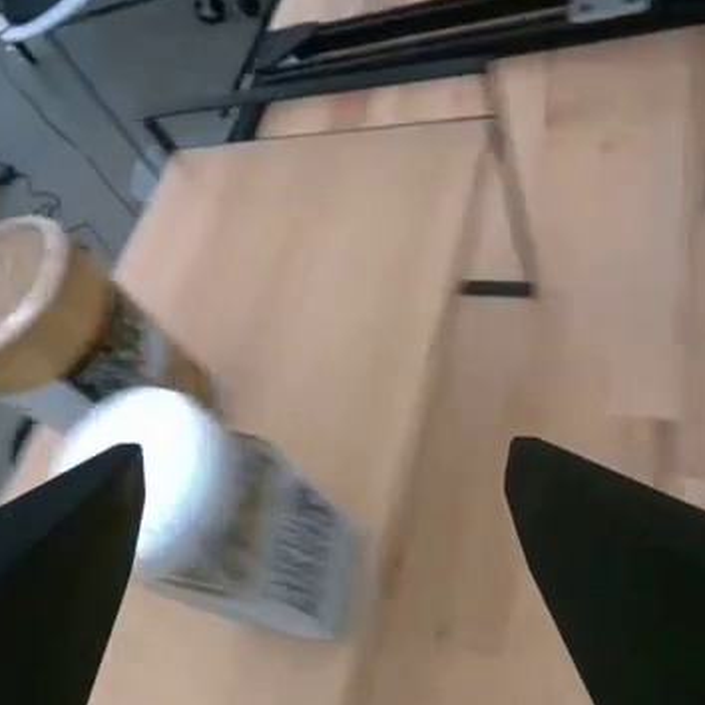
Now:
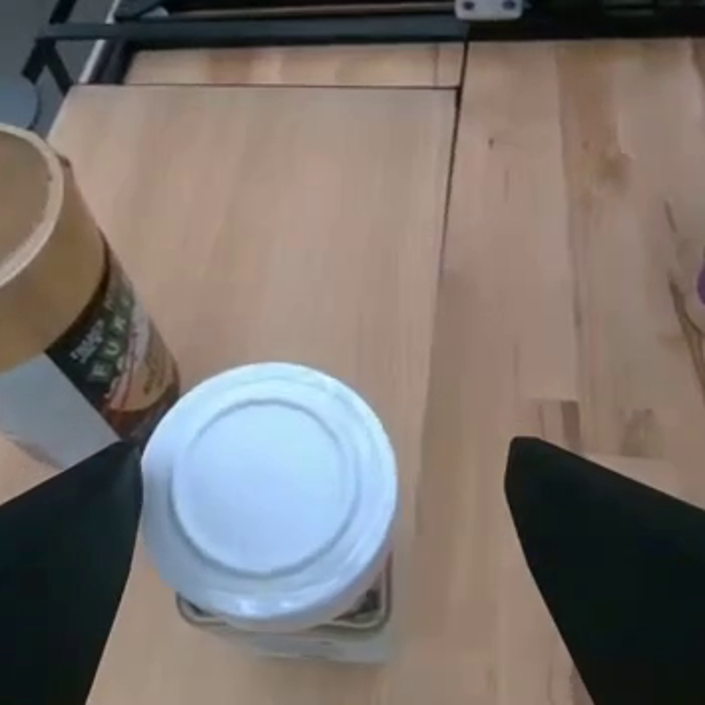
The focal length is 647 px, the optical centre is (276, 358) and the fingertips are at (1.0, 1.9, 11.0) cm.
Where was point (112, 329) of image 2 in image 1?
[119, 359]
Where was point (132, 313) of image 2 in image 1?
[137, 346]
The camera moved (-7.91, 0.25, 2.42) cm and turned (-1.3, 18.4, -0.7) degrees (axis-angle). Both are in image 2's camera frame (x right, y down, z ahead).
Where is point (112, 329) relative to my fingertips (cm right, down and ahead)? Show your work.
Match in image 1: (119, 359)
Lens distortion: small
Corrected for the turn = (119, 359) rotated by (1.3, -18.4, 0.7) degrees = (-129, 340)
Disparity in x = -129 - 112 = -241 px
Pixels from centre = -129 - 276 = -405 px
Depth = (focal length * move right - pixels from centre * move ahead) / disparity = (647 * (-7.91) - (-405) * 2.42) / (-241) = (-5117.77 - (-980.1)) / (-241) = -4137.67 / (-241) = 17.2 cm
Right of the camera = (x - centre x) * depth / focal length = (112 - 276) * 17.2 / 647 = -4.4 cm
Down from the camera = (y - centre y) * depth / focal length = (329 - 358) * 17.2 / 647 = -0.8 cm
From the fingertips = (right, down, depth) - fingertips = (-4.4, -0.8, 17.2) - (1.0, 1.9, 11.0) = (-5.4, -2.7, 6.2) cm
Would the fingertips close on that exact spot? no
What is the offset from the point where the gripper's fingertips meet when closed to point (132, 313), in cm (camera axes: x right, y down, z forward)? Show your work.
Match in image 1: (137, 346)
Lens distortion: small
Corrected for the turn = (137, 346) rotated by (1.3, -18.4, 0.7) degrees = (-105, 325)
Disparity in x = -105 - 132 = -237 px
Pixels from centre = -105 - 276 = -381 px
Depth = (focal length * move right - pixels from centre * move ahead) / disparity = (647 * (-7.91) - (-381) * 2.42) / (-237) = (-5117.77 - (-922.02)) / (-237) = -4195.75 / (-237) = 17.7 cm
Right of the camera = (x - centre x) * depth / focal length = (132 - 276) * 17.7 / 647 = -3.9 cm
Down from the camera = (y - centre y) * depth / focal length = (313 - 358) * 17.7 / 647 = -1.2 cm
From the fingertips = (right, down, depth) - fingertips = (-3.9, -1.2, 17.7) - (1.0, 1.9, 11.0) = (-4.9, -3.1, 6.7) cm
Would the fingertips close on that exact spot? no
